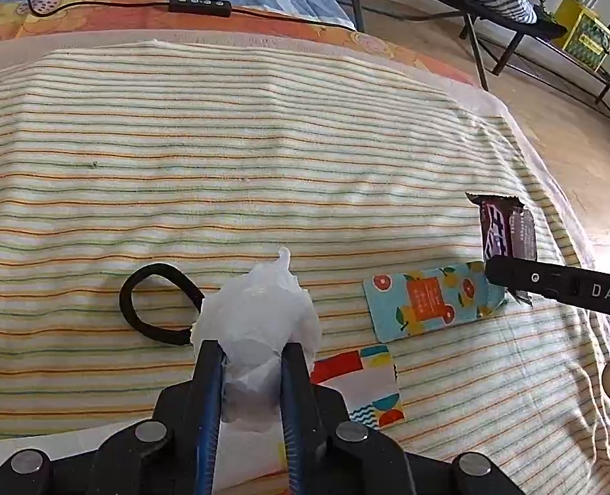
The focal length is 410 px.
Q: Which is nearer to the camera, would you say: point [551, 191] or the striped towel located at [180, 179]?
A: striped towel located at [180, 179]
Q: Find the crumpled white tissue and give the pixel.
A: [257, 311]
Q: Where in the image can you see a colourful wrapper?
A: [362, 378]
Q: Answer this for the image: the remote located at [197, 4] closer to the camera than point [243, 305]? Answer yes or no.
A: no
